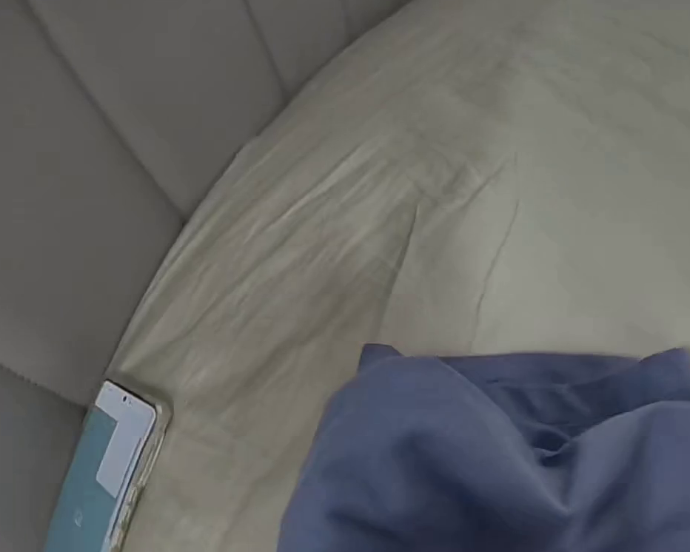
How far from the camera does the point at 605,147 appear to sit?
22.6 centimetres

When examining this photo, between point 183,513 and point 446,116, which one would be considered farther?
point 446,116

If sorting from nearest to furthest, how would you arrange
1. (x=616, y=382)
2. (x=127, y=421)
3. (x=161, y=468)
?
(x=616, y=382) < (x=161, y=468) < (x=127, y=421)

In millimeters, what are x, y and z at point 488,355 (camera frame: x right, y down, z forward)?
(62, 34, 172)

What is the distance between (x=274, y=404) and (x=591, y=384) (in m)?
0.148

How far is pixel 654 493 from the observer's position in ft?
0.355

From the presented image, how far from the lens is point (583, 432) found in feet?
0.440

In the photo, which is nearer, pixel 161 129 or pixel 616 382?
pixel 616 382

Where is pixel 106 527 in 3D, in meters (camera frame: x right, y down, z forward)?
(-0.152, 0.130, 0.198)

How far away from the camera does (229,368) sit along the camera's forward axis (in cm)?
22.8

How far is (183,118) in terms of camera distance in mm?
309

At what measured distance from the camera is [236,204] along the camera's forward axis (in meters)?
0.326

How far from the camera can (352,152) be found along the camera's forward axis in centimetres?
30.7

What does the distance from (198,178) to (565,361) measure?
0.296 metres

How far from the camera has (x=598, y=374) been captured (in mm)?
148

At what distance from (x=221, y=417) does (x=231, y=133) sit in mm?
241

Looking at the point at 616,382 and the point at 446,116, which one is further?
the point at 446,116

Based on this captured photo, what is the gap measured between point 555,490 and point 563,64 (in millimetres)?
335

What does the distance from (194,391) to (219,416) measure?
28 mm

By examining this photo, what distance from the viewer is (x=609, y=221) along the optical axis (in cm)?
19.1

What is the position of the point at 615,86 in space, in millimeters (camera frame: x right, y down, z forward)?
(190, -162, 264)

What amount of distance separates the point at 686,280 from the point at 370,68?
348 millimetres

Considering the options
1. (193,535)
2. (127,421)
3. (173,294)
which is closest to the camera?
(193,535)
